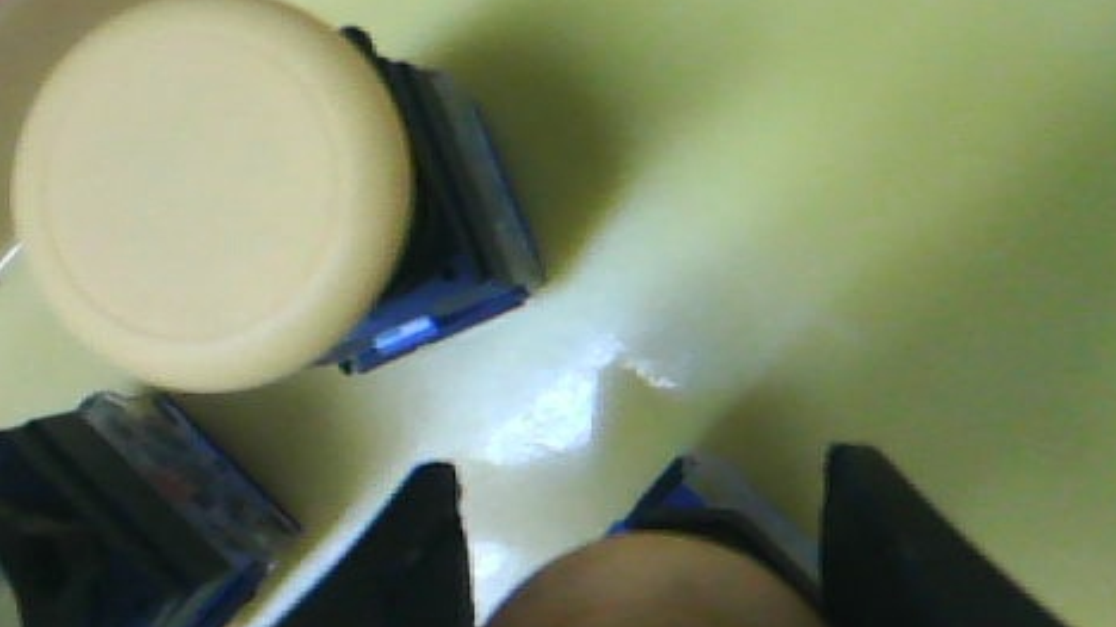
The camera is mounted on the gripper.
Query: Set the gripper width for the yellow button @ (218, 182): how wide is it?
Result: 4 centimetres
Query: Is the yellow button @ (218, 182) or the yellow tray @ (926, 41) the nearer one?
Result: The yellow button
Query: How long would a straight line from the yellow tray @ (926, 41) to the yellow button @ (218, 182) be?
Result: 11 centimetres
